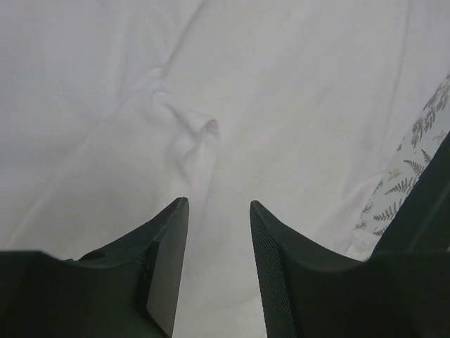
[request] How far away is the white cloth at (121, 91) from the hand's fingertips? (Unit: centimetres) Leave out the unit.
[reply] 11.2
